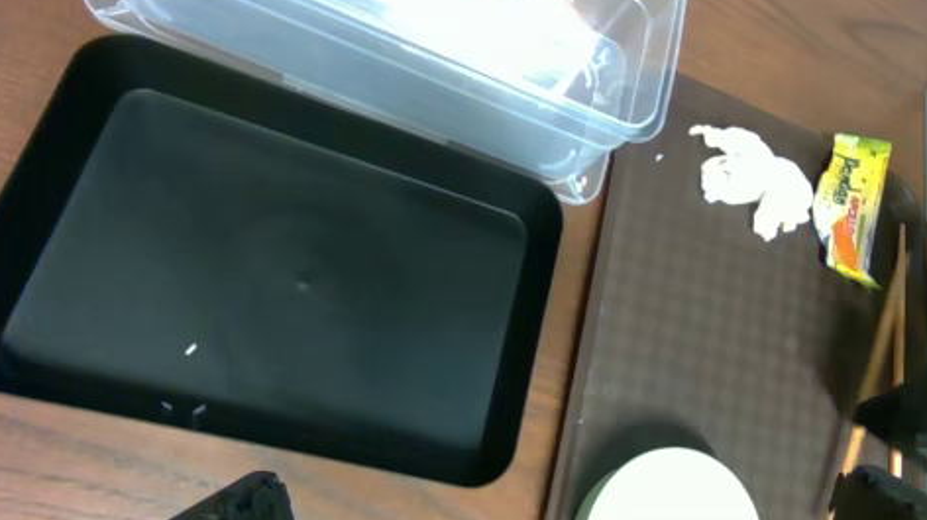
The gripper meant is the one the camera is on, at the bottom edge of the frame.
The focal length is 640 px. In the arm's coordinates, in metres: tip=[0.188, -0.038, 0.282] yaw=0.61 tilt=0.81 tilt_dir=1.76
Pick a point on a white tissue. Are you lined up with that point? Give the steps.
White tissue: at (747, 175)
Going straight down, the gripper lands at: (352, 463)
Offset right in the image ≈ 0.273 m
Offset up in the image ≈ 0.214 m
Image right, in the arm's axes = (cos(yaw), sin(yaw)) = (cos(0.61), sin(0.61)) = (0.820, 0.573)
Image up, in the arm's axes = (-sin(yaw), cos(yaw)) = (-0.573, 0.820)
Move = offset right · image right + offset up · image up = 0.273 · (0.820, 0.573) + 0.214 · (-0.573, 0.820) = (0.101, 0.332) m
Target = tip + move = (0.188, -0.038) + (0.101, 0.332) = (0.289, 0.294) m
Distance to move = √(0.101² + 0.332²) = 0.347 m
Lined up (within 0.02 m)? 0.347 ≥ 0.02, so no
